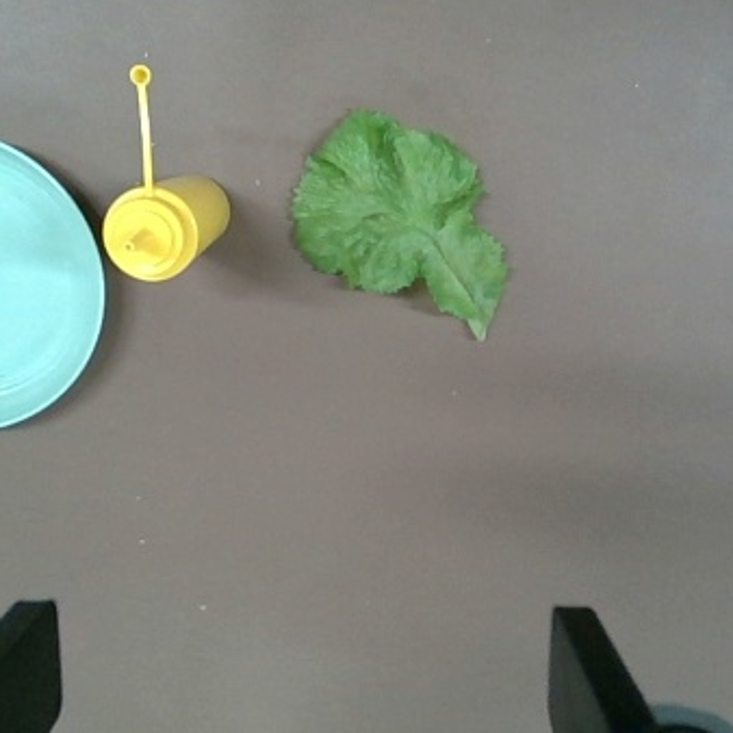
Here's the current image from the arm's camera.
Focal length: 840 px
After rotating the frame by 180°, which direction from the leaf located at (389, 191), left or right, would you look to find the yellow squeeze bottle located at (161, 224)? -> right
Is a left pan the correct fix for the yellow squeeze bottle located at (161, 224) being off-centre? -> yes
